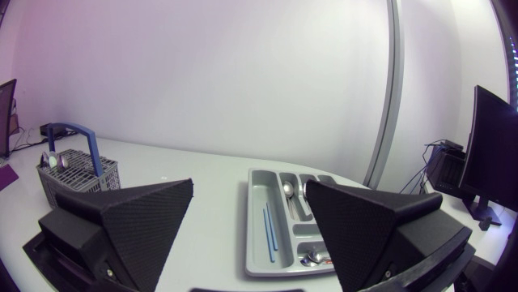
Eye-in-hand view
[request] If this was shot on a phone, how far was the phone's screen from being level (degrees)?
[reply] 73 degrees
